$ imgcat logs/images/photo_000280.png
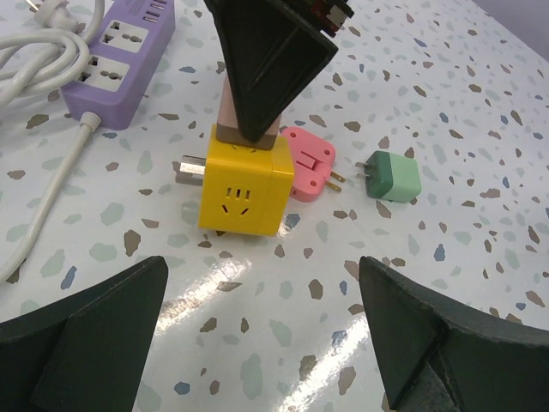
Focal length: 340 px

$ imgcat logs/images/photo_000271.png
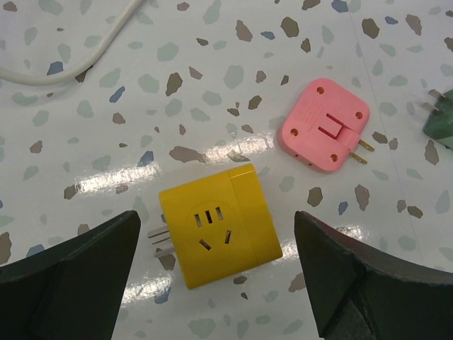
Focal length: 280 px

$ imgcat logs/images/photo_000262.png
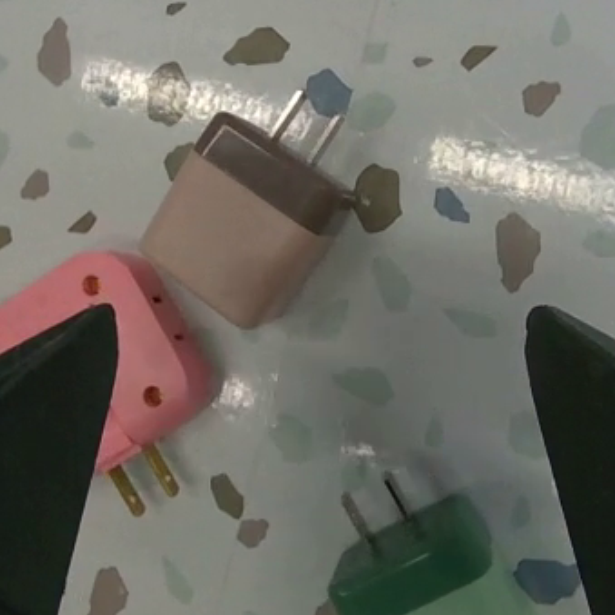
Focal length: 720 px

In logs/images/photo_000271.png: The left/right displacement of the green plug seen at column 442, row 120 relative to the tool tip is 17.4 centimetres right.
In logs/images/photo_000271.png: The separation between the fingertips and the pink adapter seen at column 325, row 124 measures 11.8 centimetres.
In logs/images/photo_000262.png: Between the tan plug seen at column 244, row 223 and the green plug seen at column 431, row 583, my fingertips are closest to the tan plug.
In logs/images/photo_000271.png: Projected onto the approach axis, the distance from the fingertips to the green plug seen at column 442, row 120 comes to 8.9 centimetres.
